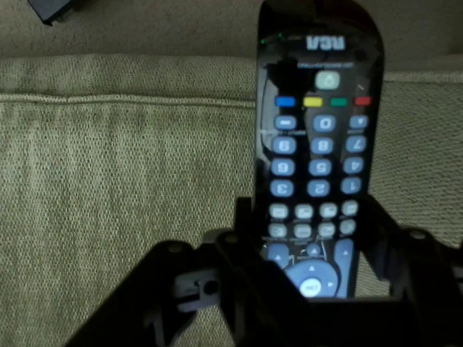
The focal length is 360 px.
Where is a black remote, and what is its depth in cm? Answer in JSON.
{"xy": [321, 52], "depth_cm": 12.5}
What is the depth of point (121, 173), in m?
0.312
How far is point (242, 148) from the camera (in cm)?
32.3
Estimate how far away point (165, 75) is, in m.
0.343
